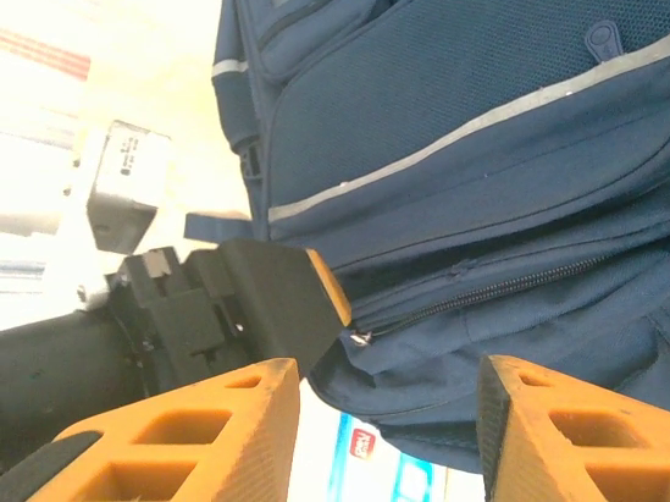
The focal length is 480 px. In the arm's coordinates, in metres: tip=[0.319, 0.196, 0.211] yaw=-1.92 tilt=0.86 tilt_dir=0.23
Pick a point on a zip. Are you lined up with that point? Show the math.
Zip: at (510, 287)
Going straight down, the gripper lands at: (544, 348)
Error right in the picture ≈ -0.011 m
Error up in the picture ≈ 0.022 m
Picture right, in the arm's axes = (cos(yaw), sin(yaw)) = (cos(-1.92), sin(-1.92)) = (-0.342, -0.940)
Picture up, in the arm's axes = (-sin(yaw), cos(yaw)) = (0.940, -0.342)
Move = error right * picture right + error up * picture up = -0.011 * (-0.342, -0.940) + 0.022 * (0.940, -0.342) = (0.024, 0.003) m
New position = tip + move = (0.319, 0.196) + (0.024, 0.003) = (0.343, 0.199) m
Length of the move = sqrt(0.024^2 + 0.003^2) = 0.024 m
Lined up (within 0.02 m)? 0.024 >= 0.02, so no
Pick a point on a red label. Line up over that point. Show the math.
Red label: at (361, 446)
Going straight down, the gripper lands at: (544, 348)
Error right in the picture ≈ -0.152 m
Error up in the picture ≈ -0.076 m
Picture right, in the arm's axes = (cos(yaw), sin(yaw)) = (cos(-1.92), sin(-1.92)) = (-0.342, -0.940)
Picture up, in the arm's axes = (-sin(yaw), cos(yaw)) = (0.940, -0.342)
Move = error right * picture right + error up * picture up = -0.152 * (-0.342, -0.940) + (-0.076) * (0.940, -0.342) = (-0.019, 0.169) m
New position = tip + move = (0.319, 0.196) + (-0.019, 0.169) = (0.300, 0.365) m
Length of the move = sqrt((-0.019)^2 + 0.169^2) = 0.170 m
Lined up already (within 0.02 m)? 0.170 >= 0.02, so no
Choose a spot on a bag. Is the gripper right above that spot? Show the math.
Bag: at (525, 153)
Going straight down, the gripper lands at: (544, 348)
Error right in the picture ≈ -0.006 m
Error up in the picture ≈ 0.081 m
Picture right, in the arm's axes = (cos(yaw), sin(yaw)) = (cos(-1.92), sin(-1.92)) = (-0.342, -0.940)
Picture up, in the arm's axes = (-sin(yaw), cos(yaw)) = (0.940, -0.342)
Move = error right * picture right + error up * picture up = -0.006 * (-0.342, -0.940) + 0.081 * (0.940, -0.342) = (0.078, -0.022) m
New position = tip + move = (0.319, 0.196) + (0.078, -0.022) = (0.397, 0.174) m
Length of the move = sqrt(0.078^2 + (-0.022)^2) = 0.081 m
Lined up (within 0.02 m)? 0.081 >= 0.02, so no
